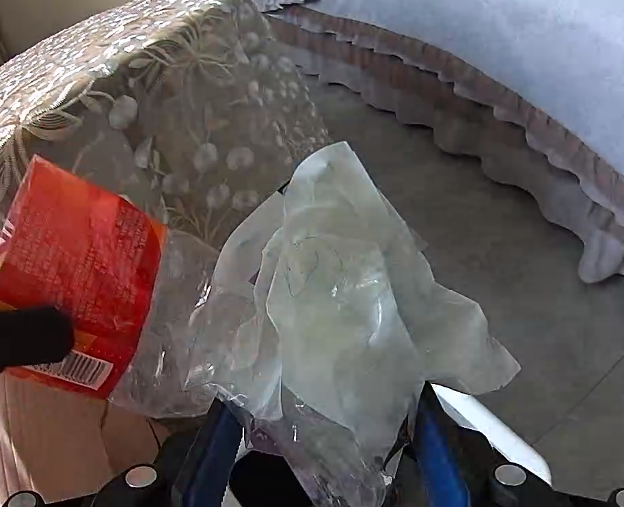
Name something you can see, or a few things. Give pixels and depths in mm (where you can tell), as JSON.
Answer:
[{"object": "white trash bin", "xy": [498, 447]}, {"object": "table", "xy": [109, 71], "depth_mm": 241}, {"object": "clear bag", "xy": [341, 283]}]

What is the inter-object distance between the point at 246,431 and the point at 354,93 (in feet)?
4.442

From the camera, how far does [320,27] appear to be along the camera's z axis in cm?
119.2

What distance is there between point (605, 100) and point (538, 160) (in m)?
0.234

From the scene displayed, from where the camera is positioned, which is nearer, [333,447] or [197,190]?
[333,447]

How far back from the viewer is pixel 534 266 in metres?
0.716

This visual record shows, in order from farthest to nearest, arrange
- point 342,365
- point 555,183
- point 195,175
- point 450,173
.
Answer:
point 450,173, point 555,183, point 195,175, point 342,365

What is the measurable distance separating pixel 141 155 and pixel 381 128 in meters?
0.949

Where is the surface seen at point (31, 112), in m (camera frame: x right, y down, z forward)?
(-0.178, -0.095, 0.215)

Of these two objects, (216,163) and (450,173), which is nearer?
(216,163)

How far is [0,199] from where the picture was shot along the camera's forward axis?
0.197 meters

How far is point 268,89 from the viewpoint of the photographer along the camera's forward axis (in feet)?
1.613

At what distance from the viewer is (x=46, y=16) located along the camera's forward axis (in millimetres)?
1401

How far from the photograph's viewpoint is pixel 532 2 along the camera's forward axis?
53.6 centimetres

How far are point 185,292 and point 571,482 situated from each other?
60.5 cm

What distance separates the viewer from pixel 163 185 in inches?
13.01

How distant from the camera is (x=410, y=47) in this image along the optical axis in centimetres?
88.3

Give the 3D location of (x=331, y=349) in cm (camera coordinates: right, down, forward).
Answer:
(0.4, 2.1, 8.9)
